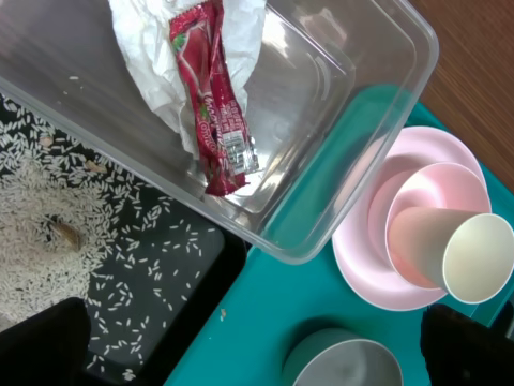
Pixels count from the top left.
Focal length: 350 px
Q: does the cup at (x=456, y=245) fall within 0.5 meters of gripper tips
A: yes
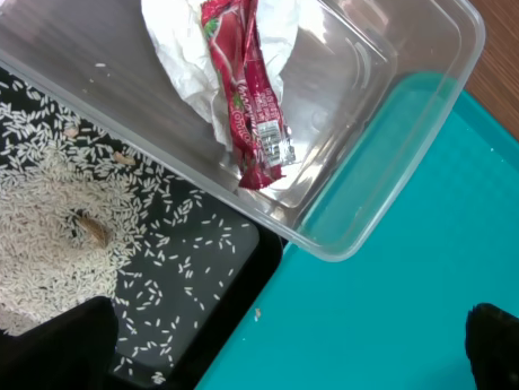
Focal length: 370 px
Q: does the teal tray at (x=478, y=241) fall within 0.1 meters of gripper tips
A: no
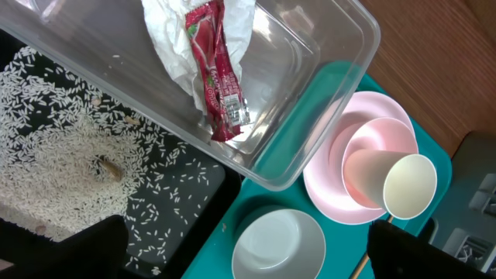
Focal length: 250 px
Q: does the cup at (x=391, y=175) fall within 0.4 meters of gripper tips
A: yes
